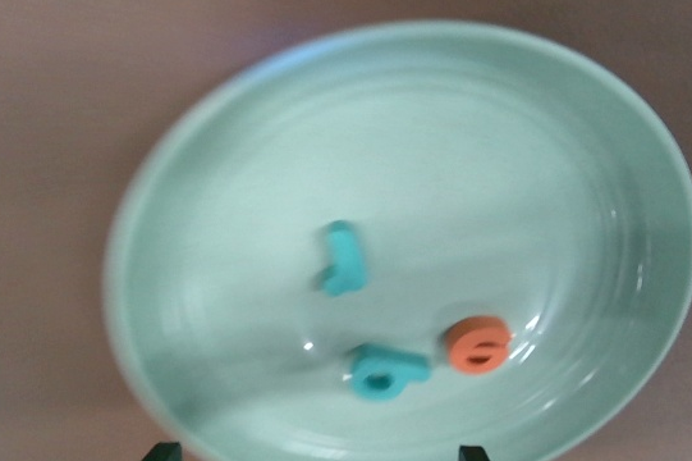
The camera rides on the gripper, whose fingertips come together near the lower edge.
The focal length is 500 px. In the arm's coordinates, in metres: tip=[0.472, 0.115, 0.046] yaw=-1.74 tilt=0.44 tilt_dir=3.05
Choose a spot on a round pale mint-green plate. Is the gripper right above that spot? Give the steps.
Round pale mint-green plate: at (509, 186)
Going straight down, the gripper lands at: (325, 360)
Error right in the picture ≈ 0.066 m
Error up in the picture ≈ 0.075 m
Picture right, in the arm's axes = (cos(yaw), sin(yaw)) = (cos(-1.74), sin(-1.74)) = (-0.168, -0.986)
Picture up, in the arm's axes = (-sin(yaw), cos(yaw)) = (0.986, -0.168)
Move = error right × picture right + error up × picture up = 0.066 × (-0.168, -0.986) + 0.075 × (0.986, -0.168) = (0.063, -0.078) m
Target = tip + move = (0.472, 0.115) + (0.063, -0.078) = (0.535, 0.037) m
Distance to move = √(0.063² + (-0.078)²) = 0.100 m
Lined up (within 0.02 m)? 0.100 ≥ 0.02, so no
